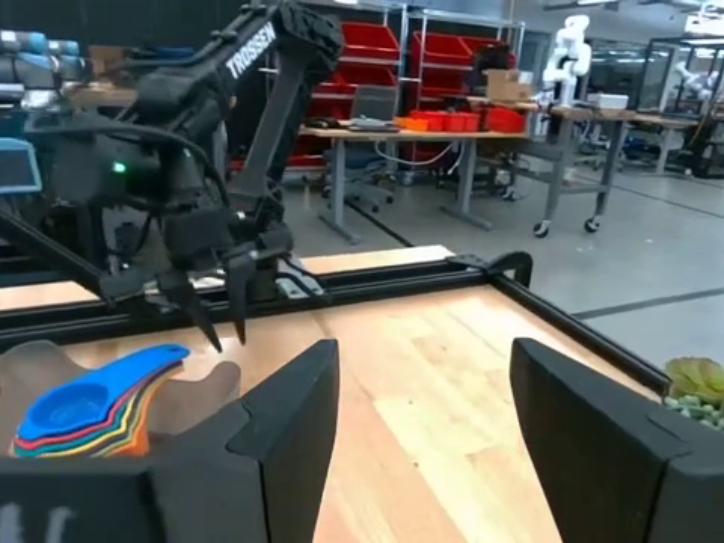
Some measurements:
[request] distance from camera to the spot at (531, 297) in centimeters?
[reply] 68.8
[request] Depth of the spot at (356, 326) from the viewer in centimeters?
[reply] 61.5
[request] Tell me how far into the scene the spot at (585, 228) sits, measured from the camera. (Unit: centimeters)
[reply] 365.4
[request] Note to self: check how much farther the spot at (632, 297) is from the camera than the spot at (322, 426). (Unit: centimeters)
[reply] 253.5
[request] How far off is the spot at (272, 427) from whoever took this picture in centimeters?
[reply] 6.6
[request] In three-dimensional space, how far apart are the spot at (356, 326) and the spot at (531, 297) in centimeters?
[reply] 26.1
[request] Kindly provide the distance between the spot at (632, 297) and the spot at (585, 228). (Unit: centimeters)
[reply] 115.8
